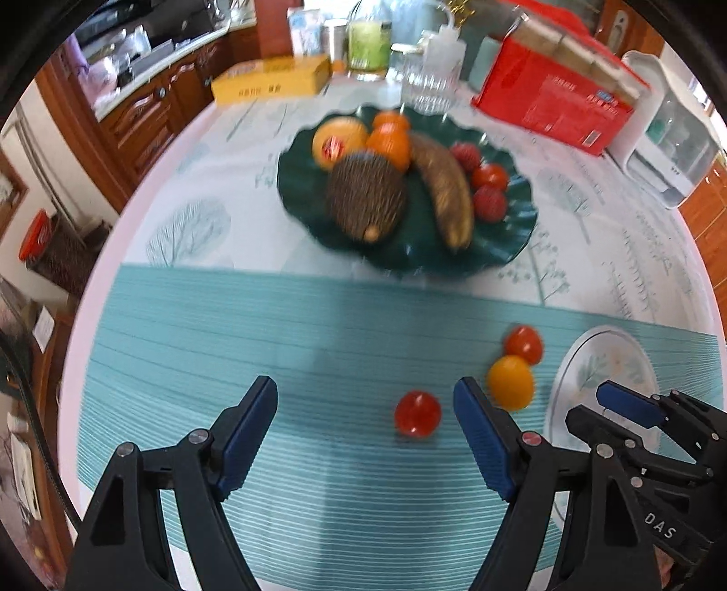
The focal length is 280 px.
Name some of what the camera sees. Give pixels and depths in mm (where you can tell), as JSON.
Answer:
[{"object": "banana", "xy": [445, 192], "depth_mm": 196}, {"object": "dark green plate", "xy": [513, 237], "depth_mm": 203}, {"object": "white appliance", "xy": [667, 150]}, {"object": "avocado", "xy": [366, 197], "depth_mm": 169}, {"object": "small red tomato", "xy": [417, 413], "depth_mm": 146}, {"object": "yellow tomato", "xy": [510, 383], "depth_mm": 150}]

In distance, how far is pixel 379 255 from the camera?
0.188 meters

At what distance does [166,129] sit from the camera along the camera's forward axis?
35.27 inches

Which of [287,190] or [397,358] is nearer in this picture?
[397,358]

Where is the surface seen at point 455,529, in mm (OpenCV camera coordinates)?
(62, 146, 134)

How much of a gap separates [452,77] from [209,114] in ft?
1.241

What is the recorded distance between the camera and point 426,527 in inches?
5.33

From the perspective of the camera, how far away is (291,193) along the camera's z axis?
210 millimetres

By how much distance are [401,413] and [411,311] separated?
0.074 metres

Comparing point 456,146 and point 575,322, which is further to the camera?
point 456,146

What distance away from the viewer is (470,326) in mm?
192

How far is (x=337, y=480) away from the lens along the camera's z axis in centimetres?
14.8

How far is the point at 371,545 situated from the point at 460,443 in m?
0.090

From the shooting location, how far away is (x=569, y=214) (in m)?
0.250

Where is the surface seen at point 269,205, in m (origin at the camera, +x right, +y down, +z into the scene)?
(-0.083, -0.093, 0.232)

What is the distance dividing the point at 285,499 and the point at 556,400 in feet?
0.675

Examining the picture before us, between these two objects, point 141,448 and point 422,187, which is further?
point 422,187

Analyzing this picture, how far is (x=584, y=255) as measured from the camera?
226mm
